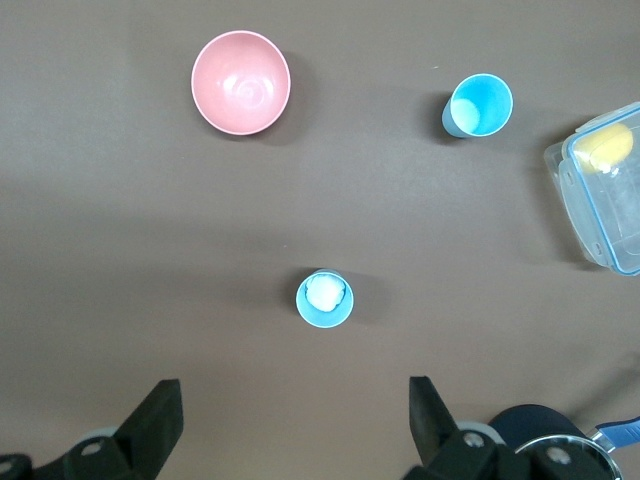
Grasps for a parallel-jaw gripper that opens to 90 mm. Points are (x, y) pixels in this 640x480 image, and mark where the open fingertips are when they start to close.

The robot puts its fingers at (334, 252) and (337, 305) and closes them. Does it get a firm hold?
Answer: No

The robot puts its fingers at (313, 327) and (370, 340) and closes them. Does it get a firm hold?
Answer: No

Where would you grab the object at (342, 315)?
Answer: [[294, 300], [354, 308]]

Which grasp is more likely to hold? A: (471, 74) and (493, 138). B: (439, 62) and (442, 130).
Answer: A

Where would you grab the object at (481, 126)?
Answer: [[458, 79], [491, 138]]

